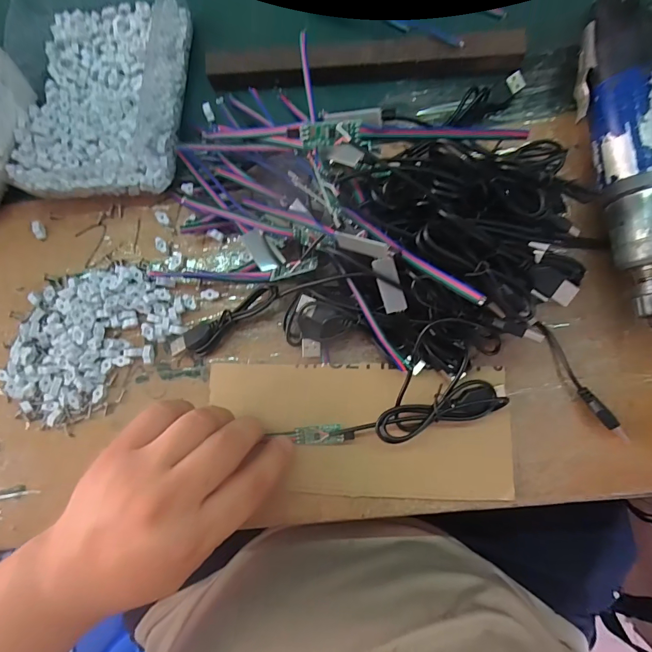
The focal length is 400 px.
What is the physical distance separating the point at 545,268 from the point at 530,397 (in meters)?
0.088

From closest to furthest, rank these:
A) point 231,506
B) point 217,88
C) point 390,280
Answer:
point 231,506 < point 390,280 < point 217,88

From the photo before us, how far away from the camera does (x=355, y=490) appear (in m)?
0.261

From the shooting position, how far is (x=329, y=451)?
262 millimetres

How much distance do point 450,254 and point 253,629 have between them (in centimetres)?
26.6

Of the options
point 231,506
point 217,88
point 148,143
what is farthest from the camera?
point 217,88

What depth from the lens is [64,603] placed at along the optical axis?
0.200 m

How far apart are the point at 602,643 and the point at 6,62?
56.73 inches

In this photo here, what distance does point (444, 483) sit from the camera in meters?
0.260

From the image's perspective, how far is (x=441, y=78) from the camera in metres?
0.303

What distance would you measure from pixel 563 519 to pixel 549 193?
0.994 feet

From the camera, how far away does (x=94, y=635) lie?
59.0cm

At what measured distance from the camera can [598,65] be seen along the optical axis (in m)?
0.256

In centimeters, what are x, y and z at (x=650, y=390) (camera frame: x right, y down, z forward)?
(21.0, 4.2, 25.5)

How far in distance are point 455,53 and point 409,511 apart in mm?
327

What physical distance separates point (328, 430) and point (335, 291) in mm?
96

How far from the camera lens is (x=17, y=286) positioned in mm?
308

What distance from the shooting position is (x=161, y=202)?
30.9 cm

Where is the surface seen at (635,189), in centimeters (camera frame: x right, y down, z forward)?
(18.6, -8.2, 23.8)

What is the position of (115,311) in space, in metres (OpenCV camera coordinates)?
(-0.154, -0.011, 0.289)

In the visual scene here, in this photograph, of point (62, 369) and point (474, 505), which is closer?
point (474, 505)

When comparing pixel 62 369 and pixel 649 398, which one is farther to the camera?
pixel 62 369

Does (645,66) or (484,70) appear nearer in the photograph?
(645,66)
